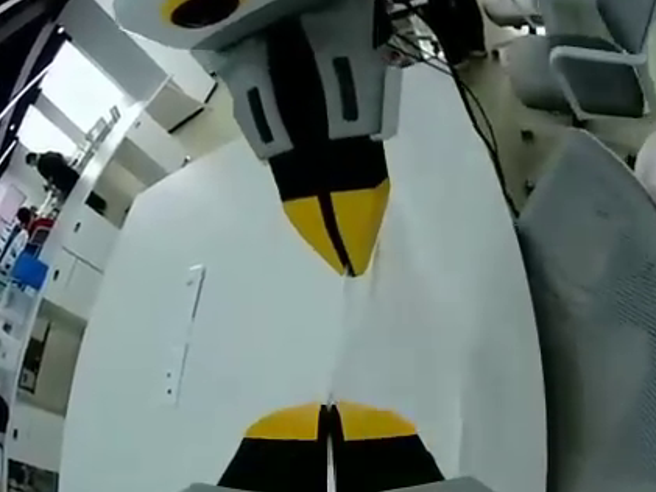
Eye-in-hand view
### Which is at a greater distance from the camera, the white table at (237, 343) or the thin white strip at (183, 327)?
the thin white strip

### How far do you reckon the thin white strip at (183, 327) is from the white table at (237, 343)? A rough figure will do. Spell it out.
six inches

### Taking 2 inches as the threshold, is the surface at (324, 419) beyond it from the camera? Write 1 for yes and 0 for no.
1

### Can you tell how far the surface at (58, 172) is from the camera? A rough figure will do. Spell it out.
one hundred twenty-two inches

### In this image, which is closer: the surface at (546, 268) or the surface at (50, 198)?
the surface at (546, 268)

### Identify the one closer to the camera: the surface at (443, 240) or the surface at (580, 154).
the surface at (580, 154)

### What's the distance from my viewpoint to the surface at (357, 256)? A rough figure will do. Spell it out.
six inches

